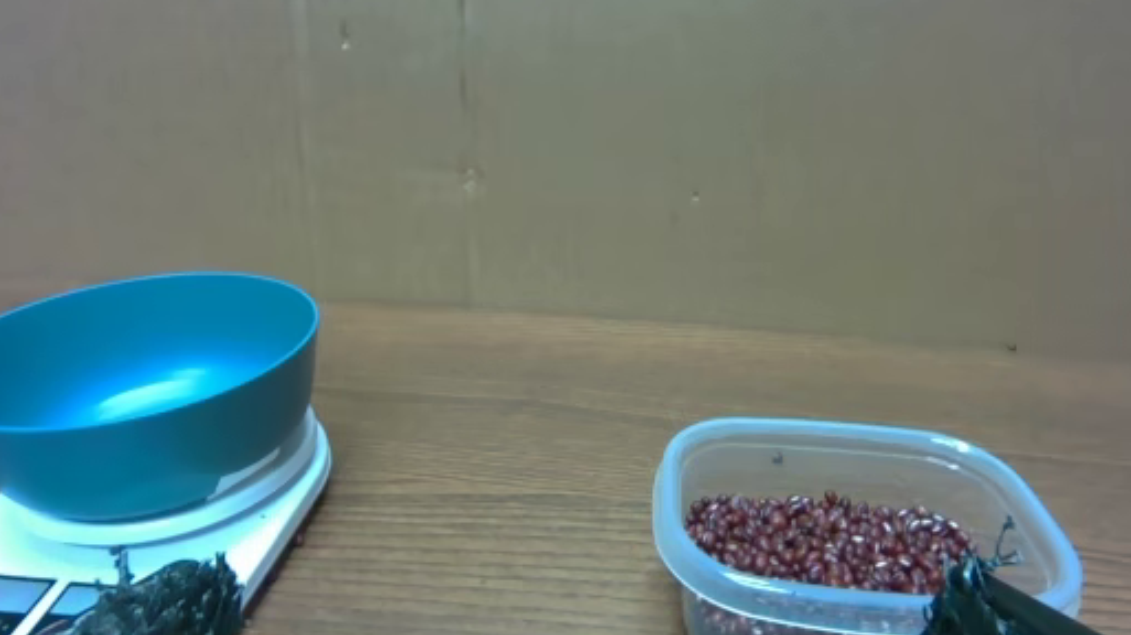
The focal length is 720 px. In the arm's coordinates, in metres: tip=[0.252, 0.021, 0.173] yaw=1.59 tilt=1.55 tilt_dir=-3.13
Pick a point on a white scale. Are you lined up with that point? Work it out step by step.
White scale: at (12, 574)
Where the gripper would land if it went straight down: below the image
Error right in the image ≈ -0.248 m
Error up in the image ≈ 0.164 m
Image right, in the arm's axes = (cos(yaw), sin(yaw)) = (cos(1.59), sin(1.59)) = (-0.019, 1.000)
Image up, in the arm's axes = (-sin(yaw), cos(yaw)) = (-1.000, -0.019)
Move = error right * image right + error up * image up = -0.248 * (-0.019, 1.000) + 0.164 * (-1.000, -0.019) = (-0.159, -0.251) m
New position = tip + move = (0.252, 0.021) + (-0.159, -0.251) = (0.093, -0.230) m
Distance to move = sqrt((-0.159)^2 + (-0.251)^2) = 0.297 m
Lined up (within 0.02 m)? 0.297 >= 0.02, so no
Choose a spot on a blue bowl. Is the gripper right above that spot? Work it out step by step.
Blue bowl: at (120, 393)
Where the gripper would land if it went straight down: below the image
Error right in the image ≈ -0.260 m
Error up in the image ≈ 0.276 m
Image right, in the arm's axes = (cos(yaw), sin(yaw)) = (cos(1.59), sin(1.59)) = (-0.019, 1.000)
Image up, in the arm's axes = (-sin(yaw), cos(yaw)) = (-1.000, -0.019)
Move = error right * image right + error up * image up = -0.260 * (-0.019, 1.000) + 0.276 * (-1.000, -0.019) = (-0.271, -0.265) m
New position = tip + move = (0.252, 0.021) + (-0.271, -0.265) = (-0.019, -0.244) m
Distance to move = sqrt((-0.271)^2 + (-0.265)^2) = 0.379 m
Lined up (within 0.02 m)? 0.379 >= 0.02, so no
